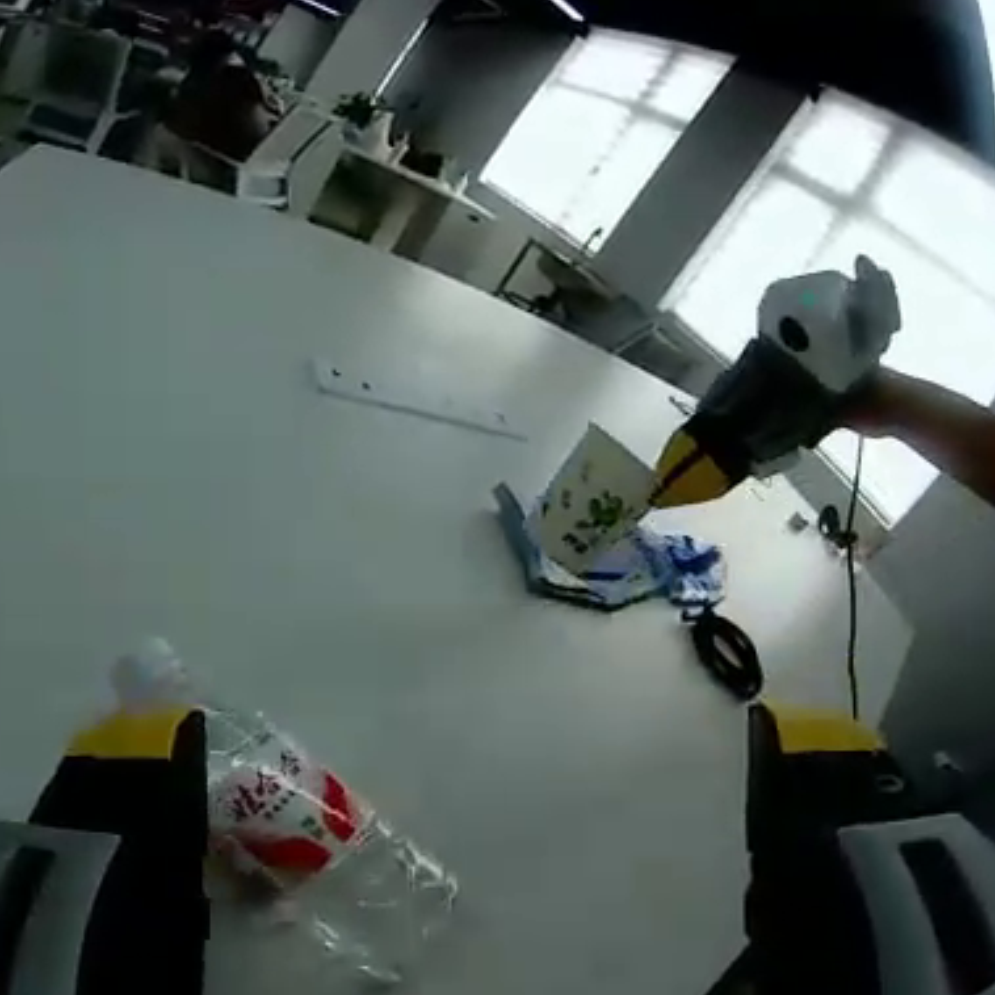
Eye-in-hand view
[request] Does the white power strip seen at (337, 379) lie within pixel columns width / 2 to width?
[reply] no
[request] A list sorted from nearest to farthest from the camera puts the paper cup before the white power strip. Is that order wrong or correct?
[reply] correct
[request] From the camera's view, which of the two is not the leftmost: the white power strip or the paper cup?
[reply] the paper cup
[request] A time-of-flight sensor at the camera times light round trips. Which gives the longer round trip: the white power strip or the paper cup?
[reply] the white power strip
